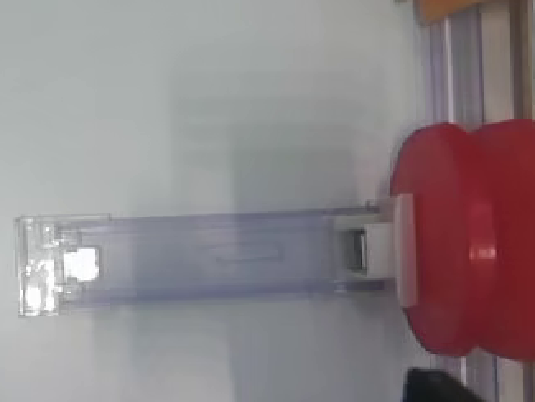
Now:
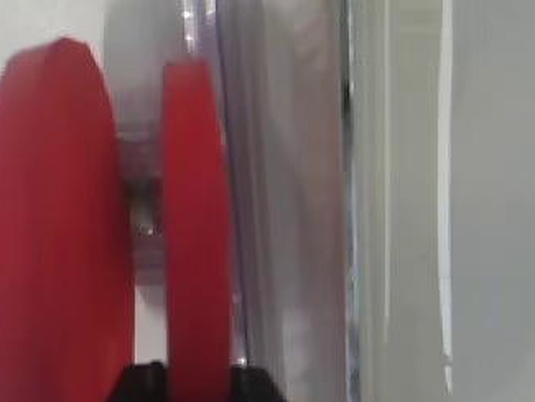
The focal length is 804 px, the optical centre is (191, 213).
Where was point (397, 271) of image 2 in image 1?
out of view
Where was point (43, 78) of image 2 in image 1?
[443, 137]
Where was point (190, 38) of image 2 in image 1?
hidden
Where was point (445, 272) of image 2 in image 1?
out of view
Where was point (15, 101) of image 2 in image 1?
[441, 141]
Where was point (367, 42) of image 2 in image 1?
out of view
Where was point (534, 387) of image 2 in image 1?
out of view
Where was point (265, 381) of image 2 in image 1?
on the gripper
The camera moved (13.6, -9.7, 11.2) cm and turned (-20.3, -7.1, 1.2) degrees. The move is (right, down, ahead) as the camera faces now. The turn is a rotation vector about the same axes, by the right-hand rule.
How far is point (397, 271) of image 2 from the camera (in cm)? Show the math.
Same point in image 1: out of view, so can't triangulate
Estimated depth: about 18.5 cm
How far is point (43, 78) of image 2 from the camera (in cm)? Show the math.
Same point in image 1: (443, 137)
Lens distortion: small
Corrected for the turn = (443, 137) rotated by (20.3, 7.1, -1.2) degrees = (588, -195)
Parallax in x = 588 - 43 = 545 px
Pixels from centre = 588 - 191 = 397 px
Depth = (focal length * move right - pixels from centre * move ahead) / parallax = (804 * 13.6 - 397 * 11.2) / 545 = (10934.4 - 4446.4) / 545 = 6488 / 545 = 11.9 cm
